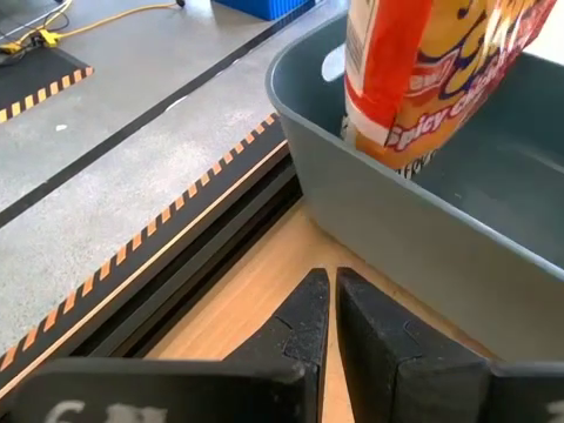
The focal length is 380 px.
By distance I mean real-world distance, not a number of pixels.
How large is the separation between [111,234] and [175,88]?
0.783 metres

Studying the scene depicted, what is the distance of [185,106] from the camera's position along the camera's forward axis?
160.0 centimetres

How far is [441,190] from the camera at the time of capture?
0.662ft

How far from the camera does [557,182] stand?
0.198 m

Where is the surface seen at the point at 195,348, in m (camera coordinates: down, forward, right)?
(0.058, 0.161, -0.036)

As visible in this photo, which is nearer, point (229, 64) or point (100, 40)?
point (229, 64)

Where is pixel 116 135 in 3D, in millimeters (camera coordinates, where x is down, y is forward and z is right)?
(-298, 1515, -648)

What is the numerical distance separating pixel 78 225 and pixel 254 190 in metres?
1.235

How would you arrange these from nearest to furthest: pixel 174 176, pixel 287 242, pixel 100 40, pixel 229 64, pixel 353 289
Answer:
pixel 353 289 < pixel 287 242 < pixel 174 176 < pixel 229 64 < pixel 100 40

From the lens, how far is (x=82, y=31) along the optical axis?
2113mm

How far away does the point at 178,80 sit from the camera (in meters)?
1.733

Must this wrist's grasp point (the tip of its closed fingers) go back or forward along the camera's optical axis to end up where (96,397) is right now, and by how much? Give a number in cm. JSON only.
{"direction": "back", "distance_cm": 7.3}

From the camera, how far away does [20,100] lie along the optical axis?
173.2 centimetres

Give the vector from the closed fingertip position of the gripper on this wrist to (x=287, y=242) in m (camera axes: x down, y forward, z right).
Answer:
(-0.005, 0.082, -0.011)

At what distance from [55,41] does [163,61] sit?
26.05 inches

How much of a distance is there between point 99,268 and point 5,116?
3.344 ft

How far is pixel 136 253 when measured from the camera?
1145 millimetres

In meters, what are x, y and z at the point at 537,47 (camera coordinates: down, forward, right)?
(-0.124, 0.280, 0.194)

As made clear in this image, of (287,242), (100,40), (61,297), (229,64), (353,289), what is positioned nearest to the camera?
(353,289)

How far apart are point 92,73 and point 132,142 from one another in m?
0.620

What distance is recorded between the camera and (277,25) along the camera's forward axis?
6.558 ft

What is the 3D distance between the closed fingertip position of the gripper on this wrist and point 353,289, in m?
0.021

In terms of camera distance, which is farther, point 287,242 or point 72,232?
point 72,232

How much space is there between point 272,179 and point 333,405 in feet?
0.364

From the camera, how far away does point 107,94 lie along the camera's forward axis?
1.707 metres

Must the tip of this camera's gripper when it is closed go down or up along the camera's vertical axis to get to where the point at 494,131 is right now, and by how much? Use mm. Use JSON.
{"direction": "up", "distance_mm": 68}

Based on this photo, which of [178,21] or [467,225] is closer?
[467,225]
